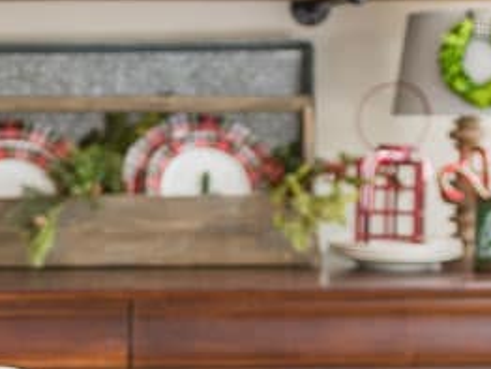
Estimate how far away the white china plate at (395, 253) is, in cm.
270.9
